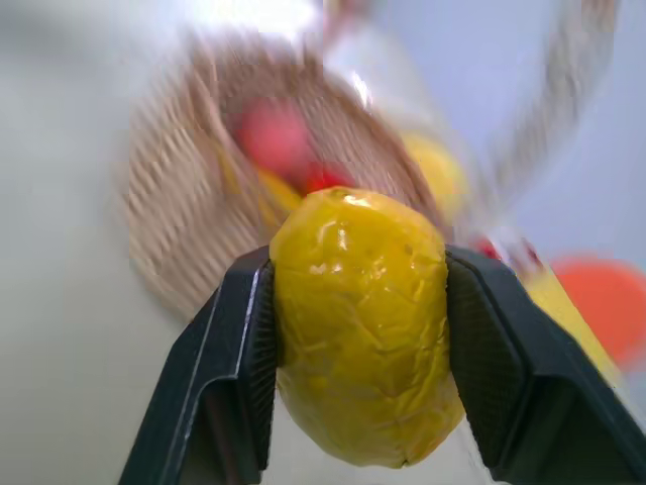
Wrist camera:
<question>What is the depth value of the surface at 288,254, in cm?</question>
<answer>8.1 cm</answer>
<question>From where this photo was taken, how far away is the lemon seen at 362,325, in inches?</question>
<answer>2.9 in</answer>
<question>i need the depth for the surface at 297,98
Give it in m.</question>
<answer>0.304 m</answer>
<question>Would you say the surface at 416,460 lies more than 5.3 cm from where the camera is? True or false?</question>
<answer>True</answer>
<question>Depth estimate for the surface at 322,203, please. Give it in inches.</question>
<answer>3.4 in</answer>
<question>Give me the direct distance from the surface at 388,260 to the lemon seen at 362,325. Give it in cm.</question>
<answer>1.4 cm</answer>
